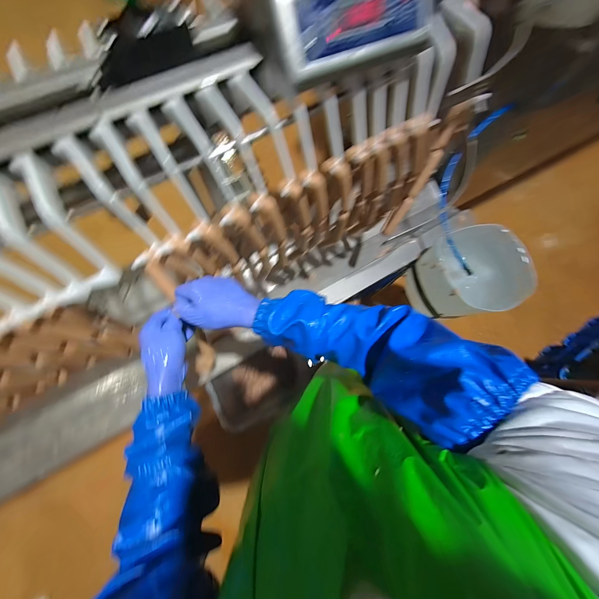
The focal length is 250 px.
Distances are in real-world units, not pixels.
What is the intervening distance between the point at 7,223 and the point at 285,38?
0.42 meters

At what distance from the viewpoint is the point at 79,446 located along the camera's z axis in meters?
0.73

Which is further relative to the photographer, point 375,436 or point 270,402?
point 270,402

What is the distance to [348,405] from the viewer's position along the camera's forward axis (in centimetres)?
35.6

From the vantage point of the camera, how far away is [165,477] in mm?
333

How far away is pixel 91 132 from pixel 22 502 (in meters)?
1.80

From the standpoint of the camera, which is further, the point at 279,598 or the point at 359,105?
the point at 359,105

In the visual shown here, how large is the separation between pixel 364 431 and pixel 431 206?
104.5 cm

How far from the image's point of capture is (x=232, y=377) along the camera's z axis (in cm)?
114.3

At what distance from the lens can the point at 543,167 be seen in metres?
1.87

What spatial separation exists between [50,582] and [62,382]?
4.558ft

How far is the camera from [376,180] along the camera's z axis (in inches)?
20.67

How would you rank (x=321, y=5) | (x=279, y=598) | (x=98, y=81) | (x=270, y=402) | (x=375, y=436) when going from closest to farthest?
(x=279, y=598) → (x=375, y=436) → (x=321, y=5) → (x=98, y=81) → (x=270, y=402)

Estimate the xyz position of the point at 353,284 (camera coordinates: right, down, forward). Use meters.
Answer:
(0.189, -0.052, 0.895)

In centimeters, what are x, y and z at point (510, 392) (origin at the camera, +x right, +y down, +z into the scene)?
(17.6, 7.7, 21.3)

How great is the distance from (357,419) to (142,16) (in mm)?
568

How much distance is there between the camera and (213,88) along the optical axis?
36.3 cm

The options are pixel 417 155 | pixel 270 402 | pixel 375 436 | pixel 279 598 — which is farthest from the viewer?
pixel 270 402

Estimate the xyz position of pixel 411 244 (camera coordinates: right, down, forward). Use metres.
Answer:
(0.421, -0.206, 0.953)

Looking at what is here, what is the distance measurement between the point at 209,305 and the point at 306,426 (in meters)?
0.22

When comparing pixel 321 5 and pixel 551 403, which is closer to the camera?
pixel 551 403

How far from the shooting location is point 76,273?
0.38 meters

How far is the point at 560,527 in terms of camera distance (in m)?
0.14
